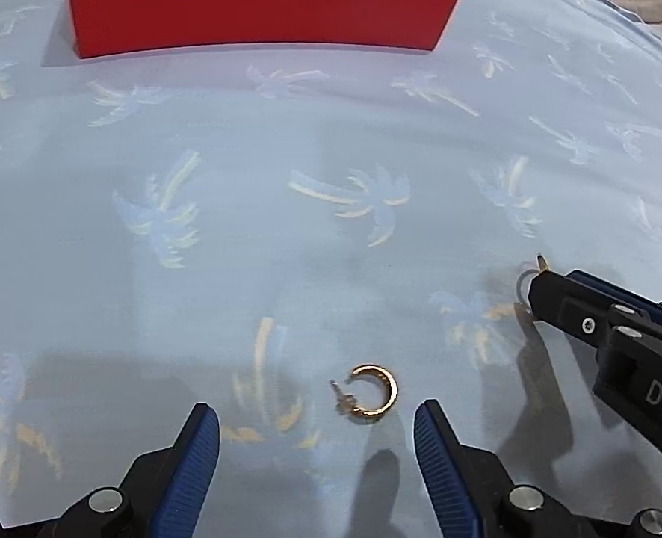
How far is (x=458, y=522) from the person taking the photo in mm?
77

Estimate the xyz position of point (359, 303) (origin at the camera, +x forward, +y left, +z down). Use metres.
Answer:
(0.161, -0.010, 0.012)

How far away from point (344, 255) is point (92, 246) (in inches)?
3.73

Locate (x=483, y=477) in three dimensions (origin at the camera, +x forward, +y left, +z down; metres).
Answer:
(0.083, -0.031, 0.042)

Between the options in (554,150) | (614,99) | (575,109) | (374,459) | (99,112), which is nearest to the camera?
(374,459)

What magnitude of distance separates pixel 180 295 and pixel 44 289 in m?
0.051

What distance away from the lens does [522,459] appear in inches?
5.40

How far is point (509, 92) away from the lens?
0.934 ft

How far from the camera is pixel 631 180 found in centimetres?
25.9

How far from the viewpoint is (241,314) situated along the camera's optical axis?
0.495 ft

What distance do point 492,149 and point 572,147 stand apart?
7.5 cm

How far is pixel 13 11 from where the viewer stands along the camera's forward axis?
246mm

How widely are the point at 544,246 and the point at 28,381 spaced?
0.216 metres

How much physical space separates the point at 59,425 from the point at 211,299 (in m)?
0.066

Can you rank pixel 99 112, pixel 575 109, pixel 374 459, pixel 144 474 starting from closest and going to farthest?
pixel 144 474
pixel 374 459
pixel 99 112
pixel 575 109

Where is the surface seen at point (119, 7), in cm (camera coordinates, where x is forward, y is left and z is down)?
(20.6, 11.5, -14.7)

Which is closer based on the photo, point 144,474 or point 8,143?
point 144,474

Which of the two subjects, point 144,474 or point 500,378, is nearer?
point 144,474

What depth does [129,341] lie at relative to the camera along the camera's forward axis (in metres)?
0.136

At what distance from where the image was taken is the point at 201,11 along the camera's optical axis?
226 mm

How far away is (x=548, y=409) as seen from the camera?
0.492 ft

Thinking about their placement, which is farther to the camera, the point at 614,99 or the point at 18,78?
the point at 614,99

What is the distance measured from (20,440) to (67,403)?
0.067 ft
